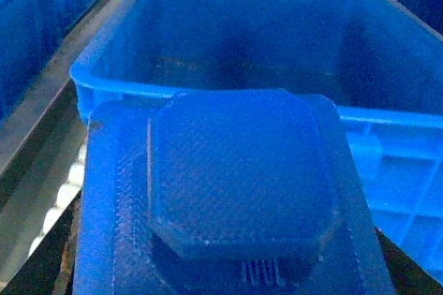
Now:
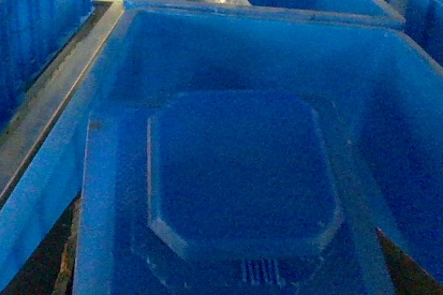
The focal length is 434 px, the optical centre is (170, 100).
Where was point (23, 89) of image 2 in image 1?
[61, 35]
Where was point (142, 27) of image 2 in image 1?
out of view
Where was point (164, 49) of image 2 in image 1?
out of view
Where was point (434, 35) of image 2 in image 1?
out of view
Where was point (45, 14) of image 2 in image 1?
out of view
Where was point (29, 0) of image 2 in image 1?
out of view
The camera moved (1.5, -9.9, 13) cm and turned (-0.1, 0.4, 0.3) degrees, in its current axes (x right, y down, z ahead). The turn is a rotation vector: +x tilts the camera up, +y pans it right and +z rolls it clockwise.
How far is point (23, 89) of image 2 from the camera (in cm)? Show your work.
Match in image 1: (61, 35)
Lens distortion: small
Corrected for the turn = (61, 35) rotated by (0.1, -0.4, -0.3) degrees = (57, 35)
Parallax in y = 35 - 89 = -54 px
Pixels from centre = 35 - 100 = -65 px
Depth = (focal length · move down - pixels from centre · move ahead) / parallax = (434 · (-9.9) - (-65) · 13) / (-54) = (-4296.6 - (-845)) / (-54) = -3451.6 / (-54) = 63.9 cm
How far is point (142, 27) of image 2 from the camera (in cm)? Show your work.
Match in image 1: out of view, so can't triangulate
Estimated depth ≈ 52.2 cm
